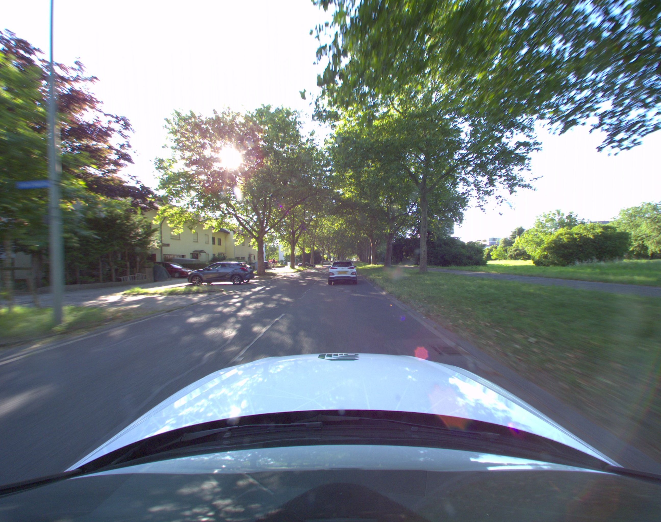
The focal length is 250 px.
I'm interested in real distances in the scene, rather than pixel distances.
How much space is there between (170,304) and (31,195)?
4556mm

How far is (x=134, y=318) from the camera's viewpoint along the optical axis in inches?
267

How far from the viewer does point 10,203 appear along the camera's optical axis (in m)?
5.74

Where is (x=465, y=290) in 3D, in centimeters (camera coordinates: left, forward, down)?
(-463, 878, 109)

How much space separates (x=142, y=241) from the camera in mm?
16948

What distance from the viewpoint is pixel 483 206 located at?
59.7ft

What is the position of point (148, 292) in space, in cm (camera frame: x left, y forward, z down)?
(896, 1188, 155)

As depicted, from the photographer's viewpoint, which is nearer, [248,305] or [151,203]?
[248,305]

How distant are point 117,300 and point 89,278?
21.3ft

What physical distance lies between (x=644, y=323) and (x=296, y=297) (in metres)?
9.22

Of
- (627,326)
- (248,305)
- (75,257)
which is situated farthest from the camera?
(75,257)

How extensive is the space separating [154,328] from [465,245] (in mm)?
44476

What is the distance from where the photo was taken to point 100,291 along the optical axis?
45.2ft

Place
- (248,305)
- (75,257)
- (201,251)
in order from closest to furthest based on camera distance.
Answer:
(248,305), (75,257), (201,251)

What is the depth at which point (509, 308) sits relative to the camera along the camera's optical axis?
6.10 metres

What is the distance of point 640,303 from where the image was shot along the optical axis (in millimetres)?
5452

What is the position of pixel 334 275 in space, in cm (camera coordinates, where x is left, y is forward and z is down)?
(3, 1469, 96)

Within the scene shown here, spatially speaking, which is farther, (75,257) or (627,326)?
(75,257)

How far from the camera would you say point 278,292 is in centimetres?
1226

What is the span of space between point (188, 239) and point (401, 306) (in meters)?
31.7

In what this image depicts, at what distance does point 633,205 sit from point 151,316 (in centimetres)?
11593

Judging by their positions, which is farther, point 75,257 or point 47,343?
point 75,257

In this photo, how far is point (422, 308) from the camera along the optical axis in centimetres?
703
